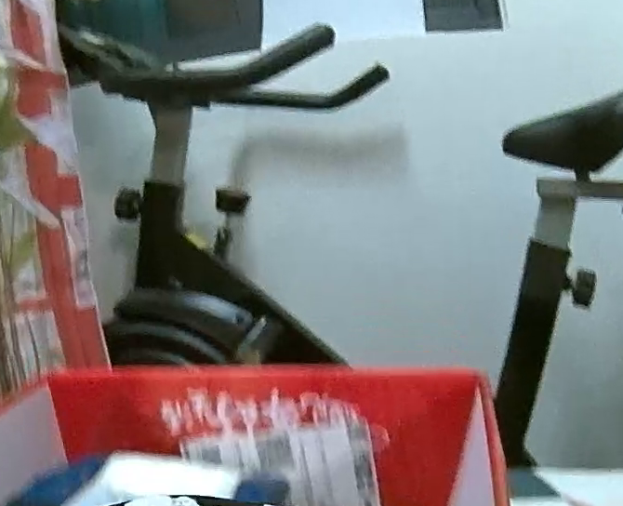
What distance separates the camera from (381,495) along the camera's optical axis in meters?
0.427

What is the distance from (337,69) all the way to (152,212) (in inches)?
17.78

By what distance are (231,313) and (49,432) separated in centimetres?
61.0

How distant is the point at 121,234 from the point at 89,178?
0.225m

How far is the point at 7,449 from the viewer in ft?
1.335

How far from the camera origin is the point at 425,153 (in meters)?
1.242

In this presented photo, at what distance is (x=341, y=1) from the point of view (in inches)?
54.37

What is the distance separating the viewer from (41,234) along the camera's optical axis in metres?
0.889

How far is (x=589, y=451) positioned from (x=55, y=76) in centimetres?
112.5

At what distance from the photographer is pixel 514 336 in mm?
955

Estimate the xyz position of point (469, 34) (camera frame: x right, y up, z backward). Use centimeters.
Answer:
(28.9, 40.2, -119.7)

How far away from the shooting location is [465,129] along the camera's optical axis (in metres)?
1.218

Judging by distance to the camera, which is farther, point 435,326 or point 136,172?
point 136,172

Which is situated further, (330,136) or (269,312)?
(330,136)

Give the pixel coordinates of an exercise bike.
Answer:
(230, 219)

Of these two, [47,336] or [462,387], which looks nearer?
[462,387]

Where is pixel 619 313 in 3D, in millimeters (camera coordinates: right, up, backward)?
(564, -82, -1181)

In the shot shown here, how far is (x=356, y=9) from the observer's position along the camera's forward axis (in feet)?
4.508
